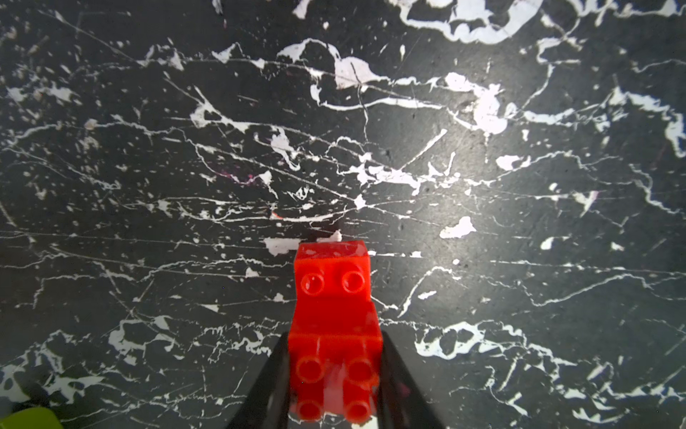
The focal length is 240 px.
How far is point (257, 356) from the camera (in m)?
0.151
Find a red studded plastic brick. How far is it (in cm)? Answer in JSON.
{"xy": [334, 337], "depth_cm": 7.4}
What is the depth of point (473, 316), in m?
0.148
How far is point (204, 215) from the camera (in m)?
0.131
